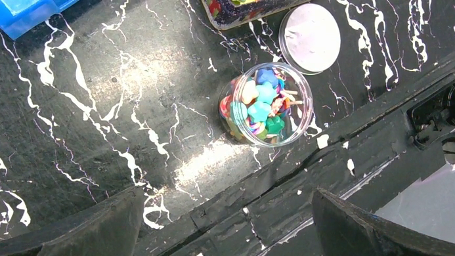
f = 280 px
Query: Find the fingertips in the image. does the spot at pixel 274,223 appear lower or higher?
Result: The spot at pixel 274,223 is lower in the image.
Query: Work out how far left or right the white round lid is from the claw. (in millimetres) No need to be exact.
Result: Roughly 102 millimeters right for the white round lid.
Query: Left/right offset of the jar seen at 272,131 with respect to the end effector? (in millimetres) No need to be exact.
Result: 48 millimeters right or so.
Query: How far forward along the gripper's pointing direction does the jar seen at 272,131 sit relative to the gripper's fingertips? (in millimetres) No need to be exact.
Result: Estimated 145 millimeters.
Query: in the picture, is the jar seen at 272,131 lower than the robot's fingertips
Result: No.
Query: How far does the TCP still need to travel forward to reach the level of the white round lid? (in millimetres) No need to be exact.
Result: Around 256 millimeters to go.
